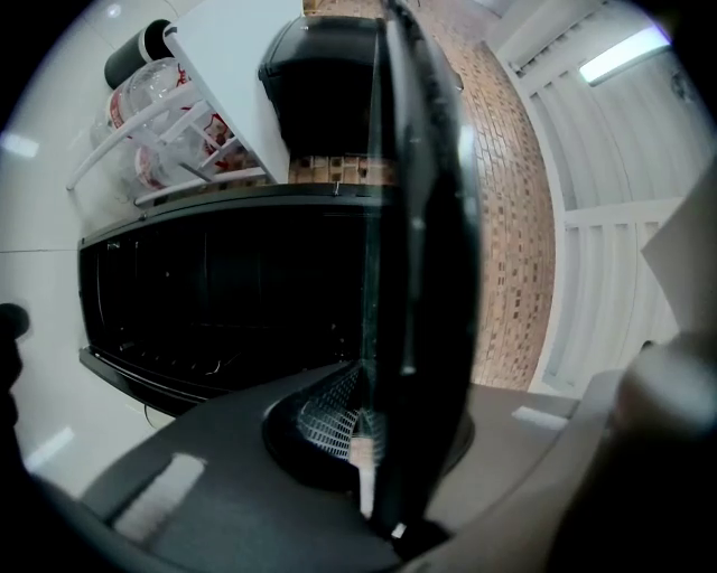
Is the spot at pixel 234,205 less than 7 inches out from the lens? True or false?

False.

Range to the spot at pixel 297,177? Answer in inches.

22.4 inches.

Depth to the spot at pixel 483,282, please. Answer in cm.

72.9 centimetres.

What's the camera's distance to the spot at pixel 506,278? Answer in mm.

750 millimetres.

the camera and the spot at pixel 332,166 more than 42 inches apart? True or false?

False.

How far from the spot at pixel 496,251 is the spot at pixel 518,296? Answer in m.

0.332 metres.

